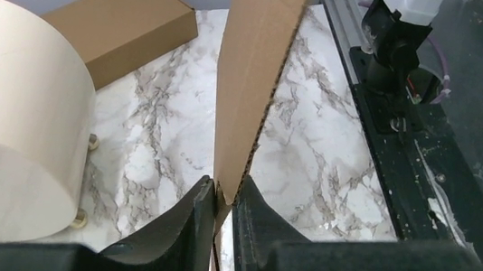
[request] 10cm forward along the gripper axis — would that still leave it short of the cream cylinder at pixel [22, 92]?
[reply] Yes.
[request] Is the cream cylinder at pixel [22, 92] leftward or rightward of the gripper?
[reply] Left.
